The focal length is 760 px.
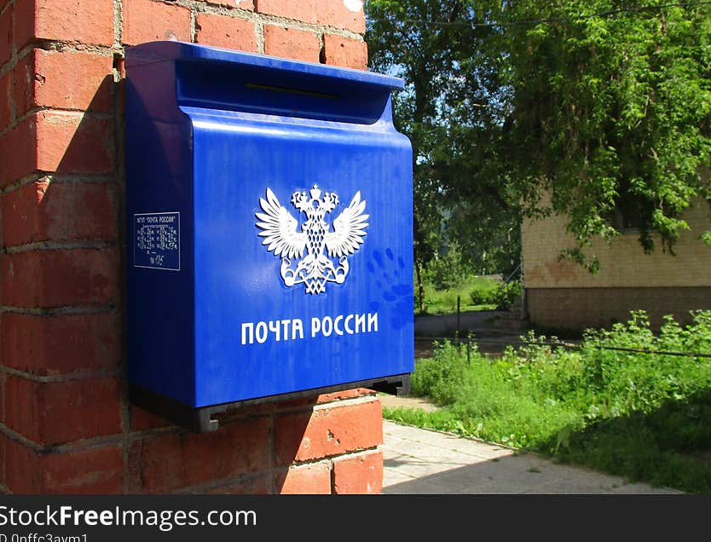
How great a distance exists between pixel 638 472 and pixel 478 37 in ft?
41.1

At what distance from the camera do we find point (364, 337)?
176cm

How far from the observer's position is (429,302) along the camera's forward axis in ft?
111

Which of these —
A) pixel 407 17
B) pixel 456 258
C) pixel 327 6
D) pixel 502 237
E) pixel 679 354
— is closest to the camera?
pixel 327 6

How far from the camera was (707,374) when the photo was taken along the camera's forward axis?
29.9ft

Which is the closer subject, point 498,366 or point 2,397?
point 2,397

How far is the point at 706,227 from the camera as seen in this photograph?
55.2 ft

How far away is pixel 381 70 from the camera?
733 inches

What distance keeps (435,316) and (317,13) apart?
25.8 metres

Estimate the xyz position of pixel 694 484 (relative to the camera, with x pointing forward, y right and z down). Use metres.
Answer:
(6.45, 2.88, 1.81)

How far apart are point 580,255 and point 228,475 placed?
14.7m

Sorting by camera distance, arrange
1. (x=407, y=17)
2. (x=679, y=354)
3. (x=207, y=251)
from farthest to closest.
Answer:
(x=407, y=17) → (x=679, y=354) → (x=207, y=251)

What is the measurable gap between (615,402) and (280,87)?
8.13 meters

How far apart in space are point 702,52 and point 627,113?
237 cm

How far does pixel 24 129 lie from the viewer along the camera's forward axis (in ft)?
5.35

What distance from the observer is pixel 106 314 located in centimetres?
166

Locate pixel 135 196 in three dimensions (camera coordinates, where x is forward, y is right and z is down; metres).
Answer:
(1.65, -0.47, -0.16)

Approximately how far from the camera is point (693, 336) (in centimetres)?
1052

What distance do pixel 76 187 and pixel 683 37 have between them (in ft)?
48.2

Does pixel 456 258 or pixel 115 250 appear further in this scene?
pixel 456 258

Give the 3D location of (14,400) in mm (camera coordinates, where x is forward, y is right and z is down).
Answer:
(1697, -758, 289)

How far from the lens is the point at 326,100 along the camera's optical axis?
1.78 m

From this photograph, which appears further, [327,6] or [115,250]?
[327,6]
